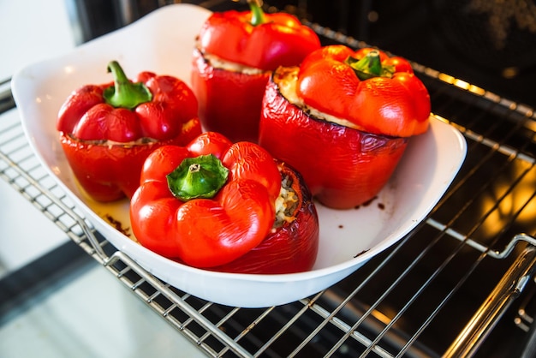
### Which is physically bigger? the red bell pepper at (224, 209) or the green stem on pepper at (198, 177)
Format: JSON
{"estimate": "red bell pepper"}

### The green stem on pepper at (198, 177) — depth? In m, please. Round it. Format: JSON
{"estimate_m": 0.45}

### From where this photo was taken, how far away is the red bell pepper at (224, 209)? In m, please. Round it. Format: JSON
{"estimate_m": 0.44}

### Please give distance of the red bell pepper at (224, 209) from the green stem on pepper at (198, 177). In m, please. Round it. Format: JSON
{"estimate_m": 0.02}

